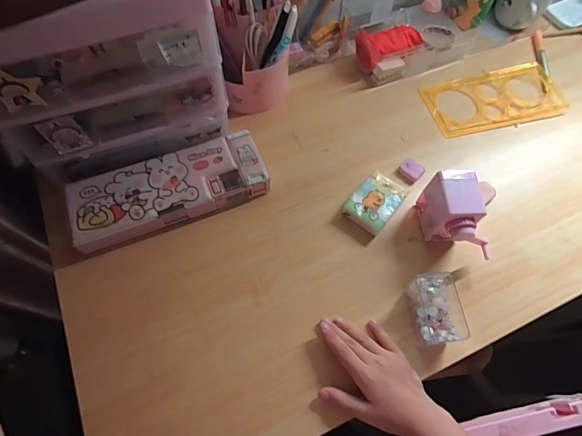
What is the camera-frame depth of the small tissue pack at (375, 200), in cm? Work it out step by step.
Edge pixels: (391, 180), (357, 224)
True size across the view ≈ 7.2 cm
Size in the image = sqrt((391 - 357)^2 + (224 - 180)^2) = 56 px
Focal length ≈ 360 px
Distance = focal length * true size / size in the image = 360 * 7.2 / 56 = 46.3 cm
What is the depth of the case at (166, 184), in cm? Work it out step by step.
Edge pixels: (68, 221), (262, 162)
True size across the view ≈ 25.3 cm
Size in the image = sqrt((262 - 68)^2 + (221 - 162)^2) = 203 px
Distance = focal length * true size / size in the image = 360 * 25.3 / 203 = 44.9 cm
